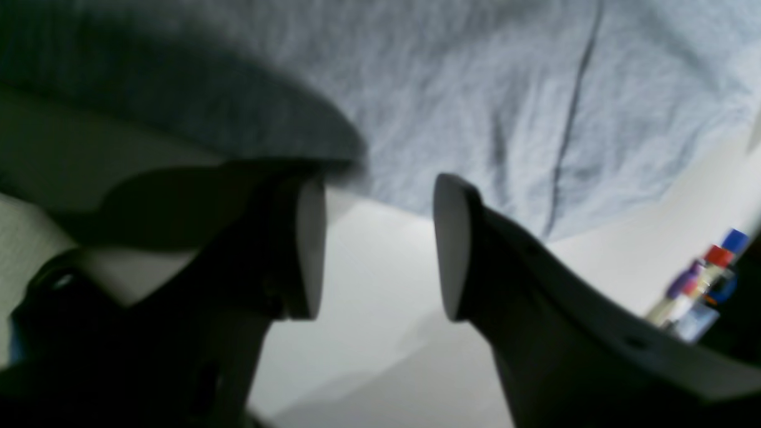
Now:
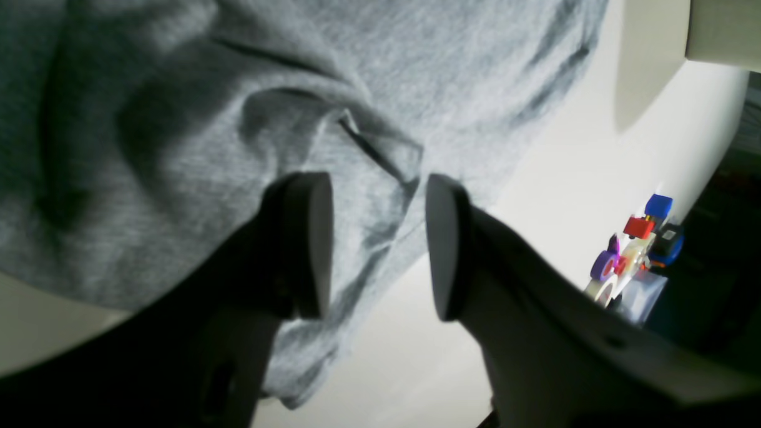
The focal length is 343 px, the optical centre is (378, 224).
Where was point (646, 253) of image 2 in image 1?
[710, 285]
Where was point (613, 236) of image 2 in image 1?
[694, 263]
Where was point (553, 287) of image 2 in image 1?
on the gripper
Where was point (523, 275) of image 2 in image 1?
on the gripper
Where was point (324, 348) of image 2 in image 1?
hidden
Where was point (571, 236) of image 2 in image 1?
[677, 248]
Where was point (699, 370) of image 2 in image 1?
on the gripper
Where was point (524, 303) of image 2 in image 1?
on the gripper
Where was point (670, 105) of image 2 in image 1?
out of view
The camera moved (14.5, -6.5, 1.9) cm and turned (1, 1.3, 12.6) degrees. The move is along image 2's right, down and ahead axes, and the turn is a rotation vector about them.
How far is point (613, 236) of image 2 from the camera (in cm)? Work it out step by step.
Match in image 1: (694, 263)
Lens distortion: small
With the camera's turn undone = (694, 263) rotated by (-1, -1.3, -12.6) degrees = (682, 200)
Shift in x = 682 − 613 = 69 px
Pixels from centre = 682 − 378 = 304 px
Depth = (focal length × move right − pixels from centre × move ahead) / shift = (343 × 14.5 − 304 × 1.9) / 69 = (4973.5 − 577.6) / 69 = 4395.9 / 69 = 63.7 cm
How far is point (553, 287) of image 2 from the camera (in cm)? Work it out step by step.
Match in image 1: it moves with the camera, so can't triangulate
Depth by eye ≈ 6.7 cm
